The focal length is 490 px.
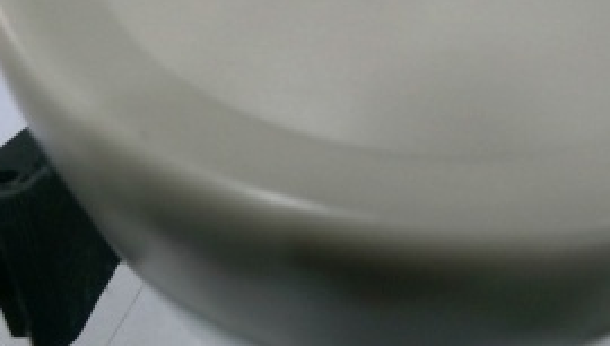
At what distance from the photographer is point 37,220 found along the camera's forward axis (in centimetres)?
7.9

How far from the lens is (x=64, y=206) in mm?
83

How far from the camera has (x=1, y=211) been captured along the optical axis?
76 mm

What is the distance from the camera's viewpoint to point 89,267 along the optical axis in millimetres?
91

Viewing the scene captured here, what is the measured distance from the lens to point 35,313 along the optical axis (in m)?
0.08

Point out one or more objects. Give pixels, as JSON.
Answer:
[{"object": "lid", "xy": [398, 48]}]

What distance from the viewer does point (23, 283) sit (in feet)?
0.27

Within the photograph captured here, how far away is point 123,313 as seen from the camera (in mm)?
205

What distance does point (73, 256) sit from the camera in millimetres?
87
